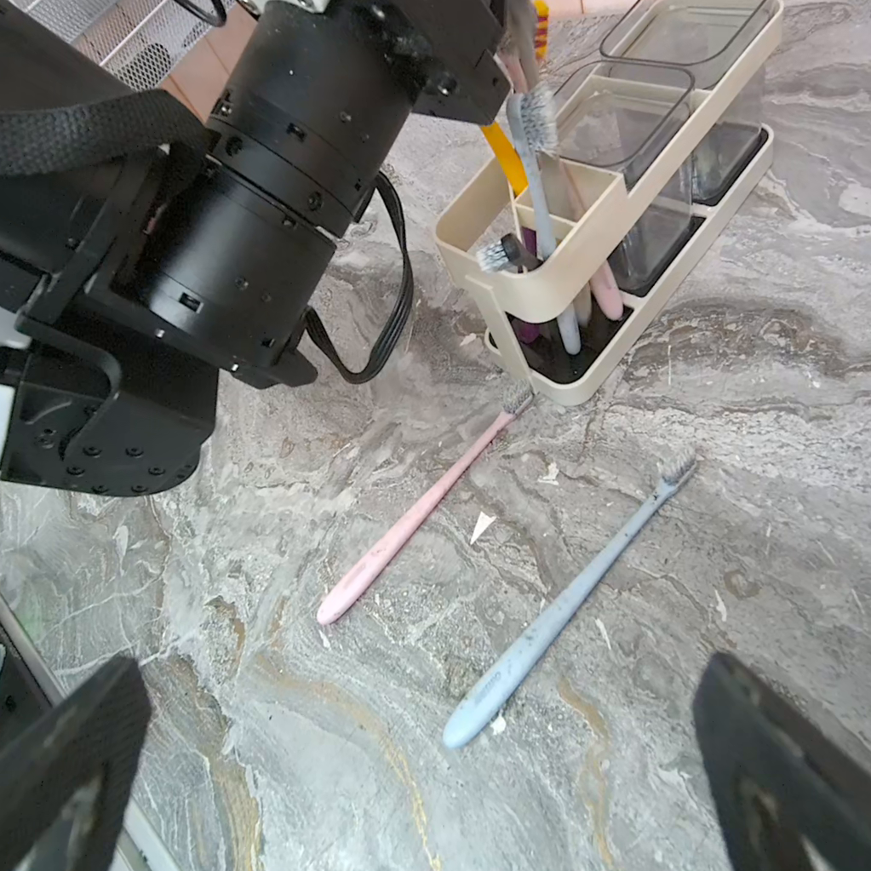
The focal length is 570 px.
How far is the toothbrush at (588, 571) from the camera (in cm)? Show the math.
Physical size ≈ 17.5 cm
Opposite edges: (448, 747), (672, 467)
Size in the image = sqrt((672 - 448)^2 + (747 - 467)^2) = 359 px
Distance = focal length * physical size / size in the image = 570 * 17.5 / 359 = 27.8 cm
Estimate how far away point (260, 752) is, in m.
0.323
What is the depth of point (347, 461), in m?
0.409
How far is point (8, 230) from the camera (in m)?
0.158
